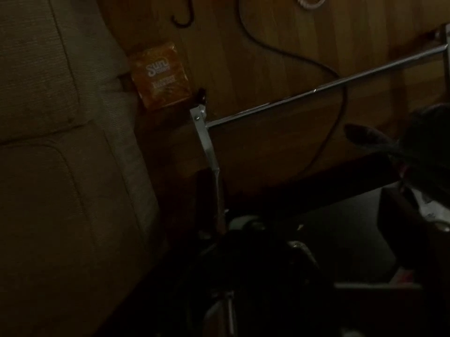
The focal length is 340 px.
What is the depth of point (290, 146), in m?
1.075
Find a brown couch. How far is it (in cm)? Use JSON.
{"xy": [33, 164], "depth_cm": 50.7}
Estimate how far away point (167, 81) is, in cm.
94.1
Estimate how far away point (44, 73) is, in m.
0.476
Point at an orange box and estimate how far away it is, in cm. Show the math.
Position in the image: (160, 76)
Edge pixels: (134, 85), (184, 68)
Size in the image = √((184 - 134)² + (85 - 68)²) = 53 px
True size ≈ 14.3 cm
Distance = focal length · true size / size in the image = 340 · 14.3 / 53 = 91.7 cm
